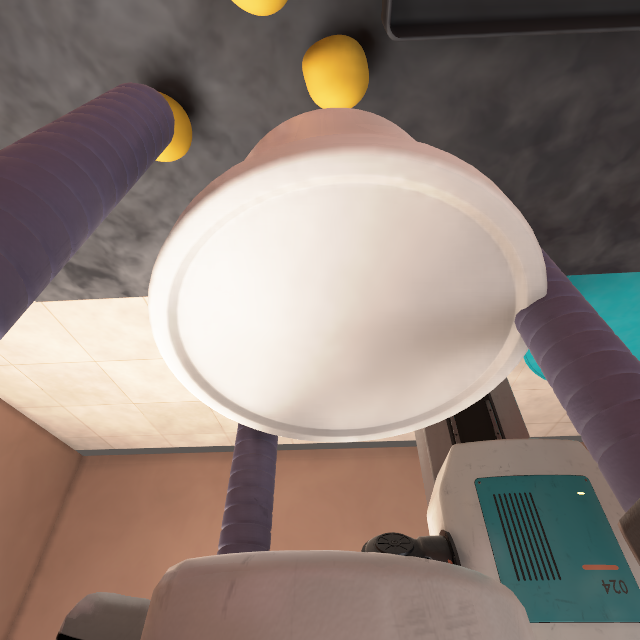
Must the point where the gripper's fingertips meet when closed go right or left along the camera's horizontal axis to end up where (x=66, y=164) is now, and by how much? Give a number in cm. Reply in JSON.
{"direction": "left", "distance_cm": 3.5}

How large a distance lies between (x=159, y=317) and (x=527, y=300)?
0.303ft

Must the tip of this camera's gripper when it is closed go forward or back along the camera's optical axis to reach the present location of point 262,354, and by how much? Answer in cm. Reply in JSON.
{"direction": "back", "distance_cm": 3.2}

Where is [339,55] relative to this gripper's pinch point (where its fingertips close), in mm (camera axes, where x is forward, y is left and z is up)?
(140, -20, 175)

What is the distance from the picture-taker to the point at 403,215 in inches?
3.09

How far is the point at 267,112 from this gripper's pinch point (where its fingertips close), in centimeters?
27.1

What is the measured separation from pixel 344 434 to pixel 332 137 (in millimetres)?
99

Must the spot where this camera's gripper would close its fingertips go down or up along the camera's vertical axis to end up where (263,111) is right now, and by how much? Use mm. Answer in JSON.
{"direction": "up", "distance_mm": 170}

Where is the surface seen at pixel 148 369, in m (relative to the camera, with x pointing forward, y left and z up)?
(1.783, 0.819, -0.236)

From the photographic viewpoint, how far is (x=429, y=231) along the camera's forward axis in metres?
0.081

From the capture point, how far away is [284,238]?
0.269 feet

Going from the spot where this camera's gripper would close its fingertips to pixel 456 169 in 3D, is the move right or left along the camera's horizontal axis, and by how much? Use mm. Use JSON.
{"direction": "right", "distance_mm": 31}

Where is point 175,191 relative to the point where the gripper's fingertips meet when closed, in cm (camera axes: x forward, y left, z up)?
(26.7, 15.2, 11.7)

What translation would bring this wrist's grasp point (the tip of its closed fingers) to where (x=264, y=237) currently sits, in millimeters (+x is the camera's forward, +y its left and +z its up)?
(-57, 7, -5)

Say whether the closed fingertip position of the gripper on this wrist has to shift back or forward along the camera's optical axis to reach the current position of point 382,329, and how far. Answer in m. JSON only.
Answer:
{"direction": "back", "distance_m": 0.038}

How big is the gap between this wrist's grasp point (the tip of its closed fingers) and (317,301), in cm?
4.9

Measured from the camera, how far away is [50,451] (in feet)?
7.573

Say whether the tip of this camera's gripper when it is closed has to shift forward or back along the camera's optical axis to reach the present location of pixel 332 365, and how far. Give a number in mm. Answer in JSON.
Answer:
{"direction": "back", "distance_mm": 28}

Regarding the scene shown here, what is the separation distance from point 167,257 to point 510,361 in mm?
96

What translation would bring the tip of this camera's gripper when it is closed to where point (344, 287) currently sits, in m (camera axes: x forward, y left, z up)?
(-0.048, -0.011, -0.015)
